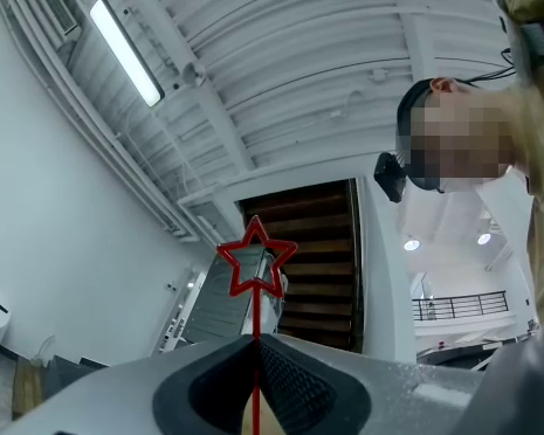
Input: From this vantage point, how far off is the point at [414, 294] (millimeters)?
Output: roughly 5082 millimeters
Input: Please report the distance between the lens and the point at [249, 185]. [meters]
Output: roughly 1.842 meters
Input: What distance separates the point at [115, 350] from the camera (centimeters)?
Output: roughly 133.6 centimeters
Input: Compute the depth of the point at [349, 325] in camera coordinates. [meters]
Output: roughly 1.884 meters
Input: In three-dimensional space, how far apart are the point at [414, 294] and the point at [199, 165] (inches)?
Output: roughly 297.0 inches
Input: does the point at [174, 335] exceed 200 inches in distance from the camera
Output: no
